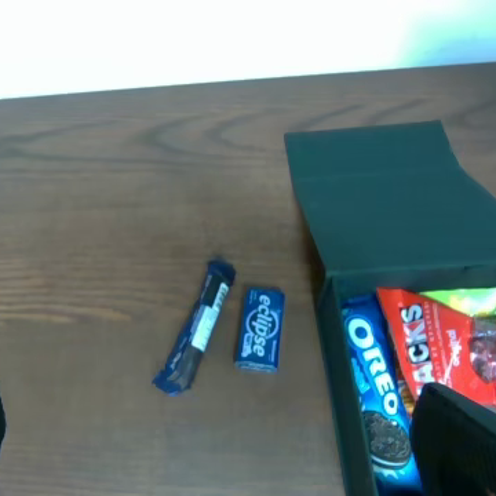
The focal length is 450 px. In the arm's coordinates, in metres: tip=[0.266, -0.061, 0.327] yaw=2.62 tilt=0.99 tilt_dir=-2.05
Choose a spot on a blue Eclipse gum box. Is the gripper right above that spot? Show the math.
Blue Eclipse gum box: pixel (265, 298)
Where the gripper would land: (224, 484)
Offset right in the picture ≈ 0.042 m
Offset up in the picture ≈ 0.165 m
Picture right, in the arm's axes = (cos(yaw), sin(yaw)) = (cos(2.62), sin(2.62)) = (-0.867, 0.498)
Picture up, in the arm's axes = (-sin(yaw), cos(yaw)) = (-0.498, -0.867)
Move = offset right × picture right + offset up × picture up = 0.042 × (-0.867, 0.498) + 0.165 × (-0.498, -0.867) = (-0.119, -0.122) m
Goal = tip + move = (0.266, -0.061) + (-0.119, -0.122) = (0.147, -0.183) m
Distance to move = √((-0.119)² + (-0.122)²) = 0.170 m
Lined up (within 0.02 m)? 0.170 ≥ 0.02, so no
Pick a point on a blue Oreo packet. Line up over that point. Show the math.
Blue Oreo packet: pixel (385, 414)
Where the gripper would land: (224, 484)
Offset right in the picture ≈ 0.132 m
Offset up in the picture ≈ 0.051 m
Picture right, in the arm's axes = (cos(yaw), sin(yaw)) = (cos(2.62), sin(2.62)) = (-0.867, 0.498)
Picture up, in the arm's axes = (-sin(yaw), cos(yaw)) = (-0.498, -0.867)
Move = offset right × picture right + offset up × picture up = 0.132 × (-0.867, 0.498) + 0.051 × (-0.498, -0.867) = (-0.140, 0.022) m
Goal = tip + move = (0.266, -0.061) + (-0.140, 0.022) = (0.126, -0.039) m
Distance to move = √((-0.140)² + 0.022²) = 0.142 m
Already lined up (within 0.02 m)? 0.142 ≥ 0.02, so no
